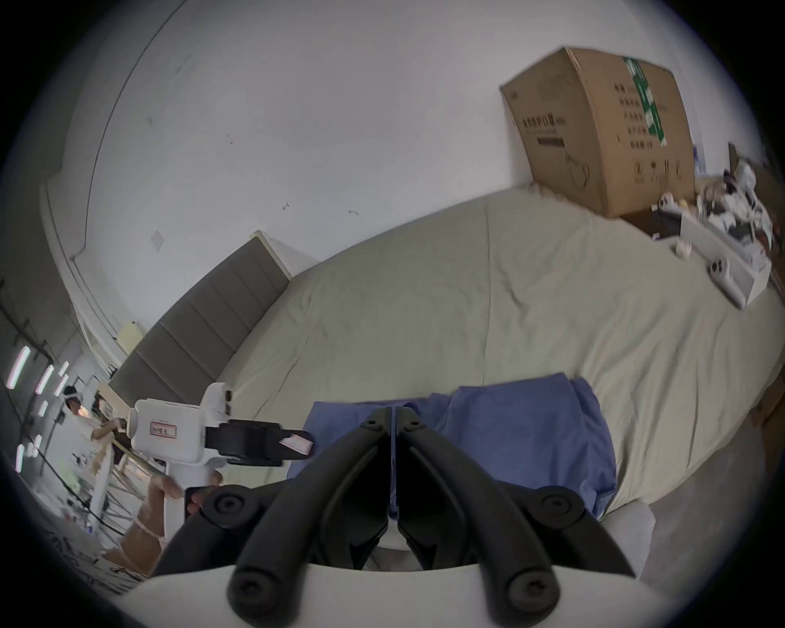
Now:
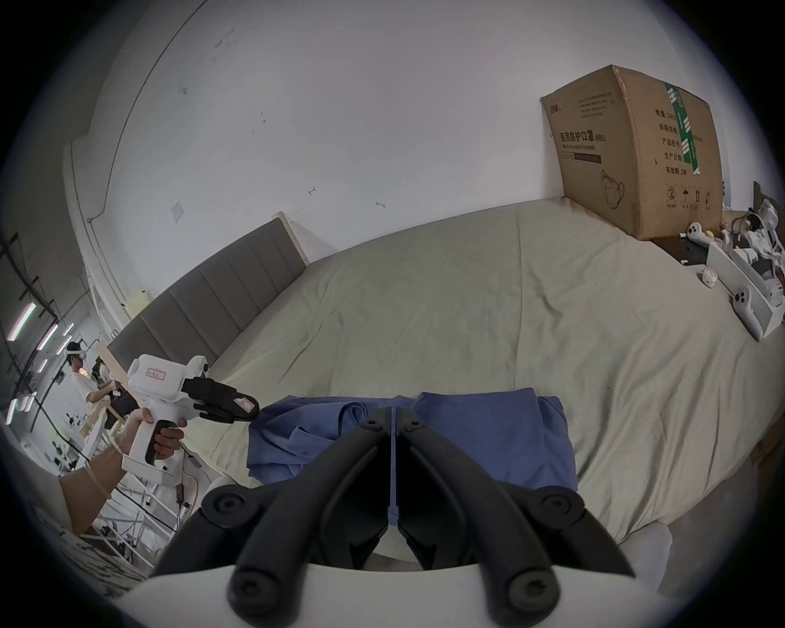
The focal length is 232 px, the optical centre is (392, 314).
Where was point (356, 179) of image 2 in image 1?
[327, 190]
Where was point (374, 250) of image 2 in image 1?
[352, 258]
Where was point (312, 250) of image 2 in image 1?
[294, 264]
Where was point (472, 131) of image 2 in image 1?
[435, 128]
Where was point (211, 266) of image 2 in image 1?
[197, 293]
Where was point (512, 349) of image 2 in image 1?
[481, 346]
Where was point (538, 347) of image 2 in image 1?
[506, 341]
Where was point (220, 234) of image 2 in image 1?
[201, 258]
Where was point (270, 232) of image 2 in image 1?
[250, 252]
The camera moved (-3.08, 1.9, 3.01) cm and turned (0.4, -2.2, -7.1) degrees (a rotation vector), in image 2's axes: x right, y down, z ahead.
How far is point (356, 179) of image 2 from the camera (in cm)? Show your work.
Same point in image 1: (327, 190)
Lens distortion: too large to triangulate
Estimated depth ≈ 104.3 cm
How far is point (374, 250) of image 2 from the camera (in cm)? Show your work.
Same point in image 1: (352, 258)
Lens distortion: small
Corrected for the turn = (352, 258) rotated by (-0.4, 2.2, 7.1) degrees = (368, 256)
Shift in x = 368 - 374 = -6 px, too small to triangulate
Estimated depth ≈ 100.8 cm
